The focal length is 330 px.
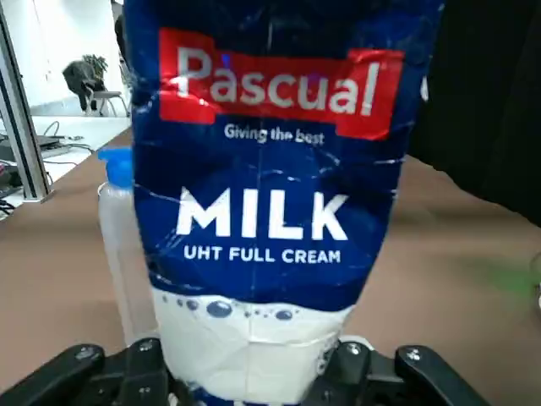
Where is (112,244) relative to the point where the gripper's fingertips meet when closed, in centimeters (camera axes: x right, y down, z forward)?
(-14.0, -1.6, 14.8)

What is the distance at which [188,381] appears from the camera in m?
0.09

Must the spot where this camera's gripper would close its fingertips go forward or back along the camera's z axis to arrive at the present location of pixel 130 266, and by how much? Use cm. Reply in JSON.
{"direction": "forward", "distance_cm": 15.5}

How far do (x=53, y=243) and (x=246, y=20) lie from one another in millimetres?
696

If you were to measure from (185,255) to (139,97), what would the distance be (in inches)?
1.41

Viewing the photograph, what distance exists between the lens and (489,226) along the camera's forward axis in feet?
2.43

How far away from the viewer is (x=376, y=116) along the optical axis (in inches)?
2.75

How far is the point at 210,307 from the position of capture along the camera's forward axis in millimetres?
79

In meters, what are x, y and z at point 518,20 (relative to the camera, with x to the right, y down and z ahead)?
(0.614, -0.465, 0.812)

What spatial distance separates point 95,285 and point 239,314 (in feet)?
1.70

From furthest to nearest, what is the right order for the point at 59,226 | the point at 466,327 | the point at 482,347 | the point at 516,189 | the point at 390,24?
the point at 516,189
the point at 59,226
the point at 466,327
the point at 482,347
the point at 390,24

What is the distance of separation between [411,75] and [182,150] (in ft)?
0.17

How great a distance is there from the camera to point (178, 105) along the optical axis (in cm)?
6.8

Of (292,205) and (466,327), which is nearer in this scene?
(292,205)

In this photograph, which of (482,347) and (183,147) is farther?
(482,347)

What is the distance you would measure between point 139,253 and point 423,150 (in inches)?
44.80

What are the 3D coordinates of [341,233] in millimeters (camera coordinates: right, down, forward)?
(17, 6, 78)

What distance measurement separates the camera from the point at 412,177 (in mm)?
1029

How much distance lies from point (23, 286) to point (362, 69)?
61.5 centimetres

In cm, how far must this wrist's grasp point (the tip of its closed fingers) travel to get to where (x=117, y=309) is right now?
38.9

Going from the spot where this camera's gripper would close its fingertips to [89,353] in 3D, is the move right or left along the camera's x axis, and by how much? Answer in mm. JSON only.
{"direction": "left", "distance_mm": 49}

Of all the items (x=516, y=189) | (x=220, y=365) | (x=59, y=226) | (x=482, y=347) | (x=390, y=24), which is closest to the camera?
(x=390, y=24)

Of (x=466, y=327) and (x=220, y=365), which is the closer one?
(x=220, y=365)

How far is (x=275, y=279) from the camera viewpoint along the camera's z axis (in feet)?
0.26

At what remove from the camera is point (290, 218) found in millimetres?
76

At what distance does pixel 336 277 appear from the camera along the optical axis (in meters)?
0.08

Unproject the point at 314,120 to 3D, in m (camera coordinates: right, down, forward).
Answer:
(0.009, -0.019, 0.071)
